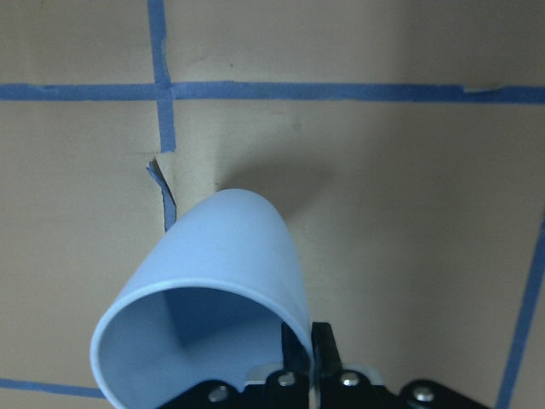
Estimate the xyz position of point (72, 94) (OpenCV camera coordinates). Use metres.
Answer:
(-0.126, -0.070, 0.247)

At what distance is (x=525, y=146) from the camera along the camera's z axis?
23.0cm

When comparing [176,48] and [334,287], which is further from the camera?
[334,287]

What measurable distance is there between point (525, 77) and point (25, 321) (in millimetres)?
379

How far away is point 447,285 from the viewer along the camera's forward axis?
26.1 cm

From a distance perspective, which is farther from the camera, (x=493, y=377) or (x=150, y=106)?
(x=493, y=377)

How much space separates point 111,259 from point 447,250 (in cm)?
22.9

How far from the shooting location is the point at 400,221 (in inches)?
9.89

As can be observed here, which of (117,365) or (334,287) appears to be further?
(334,287)

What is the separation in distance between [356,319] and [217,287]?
0.18 meters

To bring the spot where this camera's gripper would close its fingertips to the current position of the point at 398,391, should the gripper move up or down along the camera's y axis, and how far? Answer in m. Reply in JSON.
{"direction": "down", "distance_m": 0.079}

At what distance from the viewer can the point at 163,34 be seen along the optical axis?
23.1 cm

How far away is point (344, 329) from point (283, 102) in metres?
0.16

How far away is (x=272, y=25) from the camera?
0.733 feet

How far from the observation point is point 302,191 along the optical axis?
0.25 m

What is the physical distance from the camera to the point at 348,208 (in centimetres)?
25.2

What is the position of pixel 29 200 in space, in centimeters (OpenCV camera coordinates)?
(-17.0, -0.4, 27.3)

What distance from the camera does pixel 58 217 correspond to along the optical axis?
27.5 cm

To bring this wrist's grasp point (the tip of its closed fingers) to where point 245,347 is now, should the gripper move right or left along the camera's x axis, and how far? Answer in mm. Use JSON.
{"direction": "left", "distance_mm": 26}

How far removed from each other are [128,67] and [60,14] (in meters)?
0.05

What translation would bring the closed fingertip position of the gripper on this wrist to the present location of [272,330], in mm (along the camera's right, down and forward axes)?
(-14, 2, 28)

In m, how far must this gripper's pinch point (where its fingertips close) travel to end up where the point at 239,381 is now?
0.04

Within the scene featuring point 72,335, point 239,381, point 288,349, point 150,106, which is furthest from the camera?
point 72,335

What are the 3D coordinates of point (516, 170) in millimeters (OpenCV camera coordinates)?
(144, -21, 235)

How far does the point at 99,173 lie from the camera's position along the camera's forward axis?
0.858 feet

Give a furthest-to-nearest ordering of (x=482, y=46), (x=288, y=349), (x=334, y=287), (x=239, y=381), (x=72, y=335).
(x=72, y=335) > (x=334, y=287) > (x=482, y=46) > (x=239, y=381) > (x=288, y=349)

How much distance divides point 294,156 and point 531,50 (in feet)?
0.47
